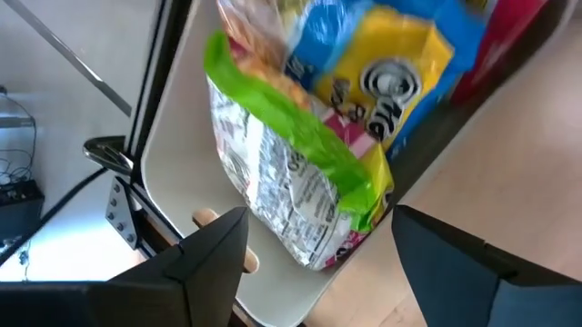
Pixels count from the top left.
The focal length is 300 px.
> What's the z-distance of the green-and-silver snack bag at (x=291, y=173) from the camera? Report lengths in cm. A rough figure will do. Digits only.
12
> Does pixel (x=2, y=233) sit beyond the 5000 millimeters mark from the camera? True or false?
False
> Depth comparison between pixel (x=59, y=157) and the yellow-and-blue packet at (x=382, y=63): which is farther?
pixel (x=59, y=157)
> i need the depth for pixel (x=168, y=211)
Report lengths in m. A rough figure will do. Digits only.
0.19
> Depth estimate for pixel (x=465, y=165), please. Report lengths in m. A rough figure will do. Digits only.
0.17
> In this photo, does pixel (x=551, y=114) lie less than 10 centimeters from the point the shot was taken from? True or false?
False
